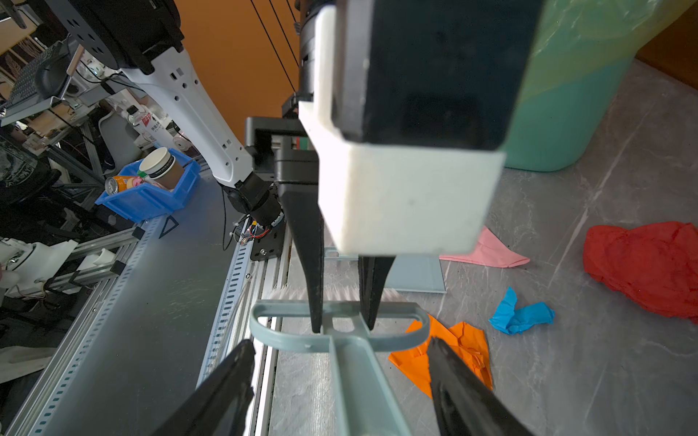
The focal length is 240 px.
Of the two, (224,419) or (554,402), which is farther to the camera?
(554,402)

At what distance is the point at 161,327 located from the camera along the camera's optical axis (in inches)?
19.26

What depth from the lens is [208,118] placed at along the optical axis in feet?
1.222

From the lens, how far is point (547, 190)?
1.234ft

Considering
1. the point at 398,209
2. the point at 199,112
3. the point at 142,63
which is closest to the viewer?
the point at 398,209

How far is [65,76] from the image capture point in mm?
511

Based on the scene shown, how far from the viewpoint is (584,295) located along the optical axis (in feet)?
0.945

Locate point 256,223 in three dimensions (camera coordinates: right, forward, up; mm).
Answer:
(-192, 561, -25)

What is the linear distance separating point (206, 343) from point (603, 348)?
549 millimetres

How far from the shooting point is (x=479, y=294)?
32.7 cm

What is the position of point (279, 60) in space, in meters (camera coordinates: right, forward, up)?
(-0.155, 0.615, 0.354)

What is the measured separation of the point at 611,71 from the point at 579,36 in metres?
0.089

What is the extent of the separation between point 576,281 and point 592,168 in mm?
185

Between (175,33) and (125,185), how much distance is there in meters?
0.578

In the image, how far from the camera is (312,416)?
12.31 inches

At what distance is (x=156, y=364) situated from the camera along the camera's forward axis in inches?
17.40

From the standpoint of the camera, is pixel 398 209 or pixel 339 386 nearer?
pixel 398 209

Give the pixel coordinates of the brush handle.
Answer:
[358, 385]
